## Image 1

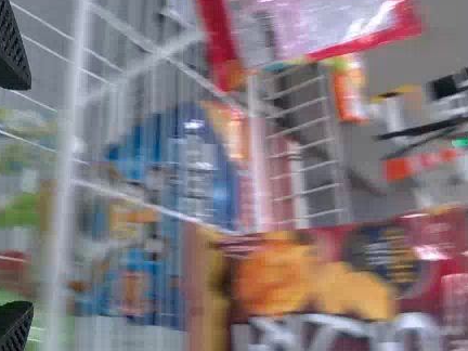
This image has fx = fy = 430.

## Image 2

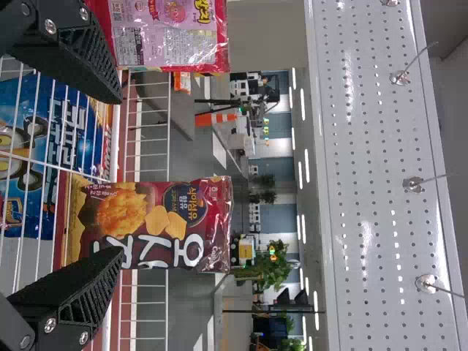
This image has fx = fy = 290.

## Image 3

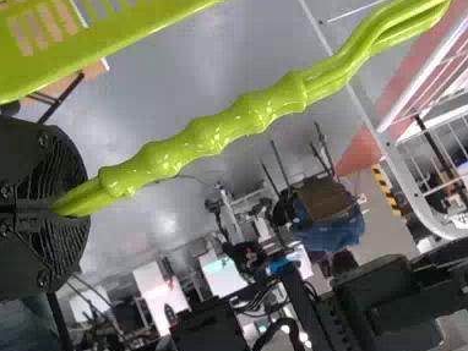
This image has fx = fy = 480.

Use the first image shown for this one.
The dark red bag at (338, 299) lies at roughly 0.338 m from the camera.
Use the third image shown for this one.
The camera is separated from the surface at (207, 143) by 0.177 m.
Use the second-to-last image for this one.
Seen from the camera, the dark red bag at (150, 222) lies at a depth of 0.398 m.
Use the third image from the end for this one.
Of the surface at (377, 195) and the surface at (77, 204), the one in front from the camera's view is the surface at (77, 204).
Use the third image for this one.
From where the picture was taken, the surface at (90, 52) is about 0.322 m away.
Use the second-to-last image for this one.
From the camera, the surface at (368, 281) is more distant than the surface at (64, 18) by 0.317 m.
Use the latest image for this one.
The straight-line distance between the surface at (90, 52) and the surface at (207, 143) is 0.181 m.
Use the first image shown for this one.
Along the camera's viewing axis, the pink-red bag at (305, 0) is 0.467 m out.
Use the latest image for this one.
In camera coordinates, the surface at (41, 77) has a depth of 0.318 m.
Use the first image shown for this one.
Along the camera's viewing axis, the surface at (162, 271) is 0.445 m out.
